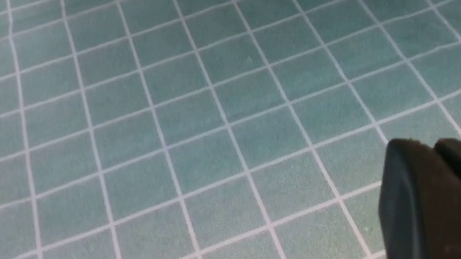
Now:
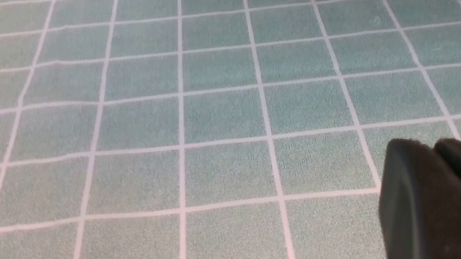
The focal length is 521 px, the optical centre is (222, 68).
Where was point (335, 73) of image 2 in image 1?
[223, 123]
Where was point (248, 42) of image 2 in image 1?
[147, 105]
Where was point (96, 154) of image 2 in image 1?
[42, 249]
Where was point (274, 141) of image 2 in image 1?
[185, 200]
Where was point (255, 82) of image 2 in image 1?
[161, 146]
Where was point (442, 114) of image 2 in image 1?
[307, 145]
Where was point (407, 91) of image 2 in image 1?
[279, 129]
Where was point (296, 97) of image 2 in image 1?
[196, 154]
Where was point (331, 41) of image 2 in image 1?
[216, 89]
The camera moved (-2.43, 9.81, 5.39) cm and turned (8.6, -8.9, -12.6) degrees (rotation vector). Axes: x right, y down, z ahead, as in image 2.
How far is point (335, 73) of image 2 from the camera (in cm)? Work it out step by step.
Match in image 1: (223, 123)
Lens distortion: small
With the camera's turn undone = (223, 123) rotated by (-8.6, 8.9, 12.6) degrees = (284, 212)
Shift in y = 212 - 73 = 139 px
Pixels from centre = 212 - 68 = 144 px
Depth = (focal length * move down - pixels from centre * move ahead) / shift = (521 * 9.81 - 144 * 5.39) / 139 = (5111.01 - 776.16) / 139 = 4334.85 / 139 = 31.2 cm
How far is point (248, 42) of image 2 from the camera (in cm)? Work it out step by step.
Match in image 1: (147, 105)
Lens distortion: small
With the camera's turn undone = (147, 105) rotated by (-8.6, 8.9, 12.6) degrees = (212, 175)
Shift in y = 175 - 42 = 133 px
Pixels from centre = 175 - 68 = 107 px
Depth = (focal length * move down - pixels from centre * move ahead) / shift = (521 * 9.81 - 107 * 5.39) / 133 = (5111.01 - 576.73) / 133 = 4534.28 / 133 = 34.1 cm
